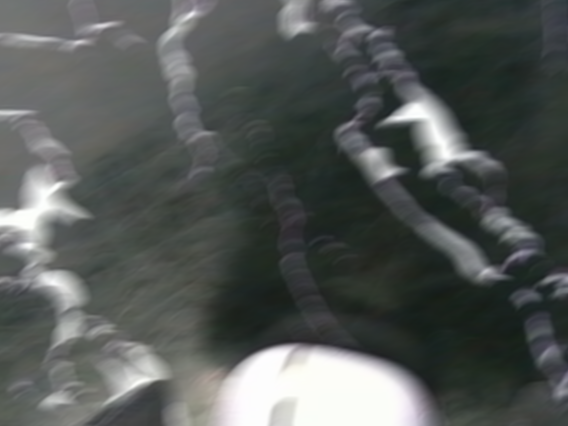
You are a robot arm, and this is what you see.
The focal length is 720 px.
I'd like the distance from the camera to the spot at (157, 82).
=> ~156 mm
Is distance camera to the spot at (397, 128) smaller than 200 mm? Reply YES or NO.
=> YES
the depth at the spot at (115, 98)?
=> ~159 mm
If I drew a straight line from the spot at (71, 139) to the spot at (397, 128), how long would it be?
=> ~71 mm
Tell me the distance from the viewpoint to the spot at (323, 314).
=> ~156 mm
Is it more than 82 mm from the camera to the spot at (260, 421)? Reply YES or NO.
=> YES
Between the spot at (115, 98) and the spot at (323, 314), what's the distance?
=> ~63 mm
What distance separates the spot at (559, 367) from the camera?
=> ~146 mm
